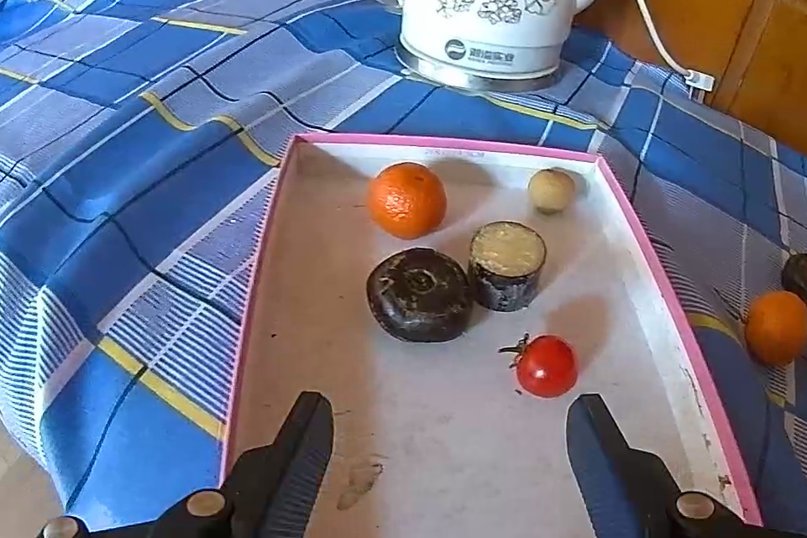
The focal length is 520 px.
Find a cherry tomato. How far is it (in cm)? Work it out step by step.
Position in the image: (545, 367)
Opposite edges: (529, 335), (559, 397)
Apparent size = sqrt((559 - 529)^2 + (397 - 335)^2) = 69 px
Actual size: about 2.9 cm
Distance = focal length * actual size / apparent size = 520 * 2.9 / 69 = 21.9 cm
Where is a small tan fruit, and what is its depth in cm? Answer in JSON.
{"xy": [551, 190], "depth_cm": 29.0}
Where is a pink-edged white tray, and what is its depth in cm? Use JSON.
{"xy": [609, 307], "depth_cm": 25.7}
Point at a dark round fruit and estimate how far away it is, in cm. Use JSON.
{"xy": [421, 293], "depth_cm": 21.6}
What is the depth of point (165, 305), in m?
0.219
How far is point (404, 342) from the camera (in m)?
0.225
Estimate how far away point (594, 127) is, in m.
0.368
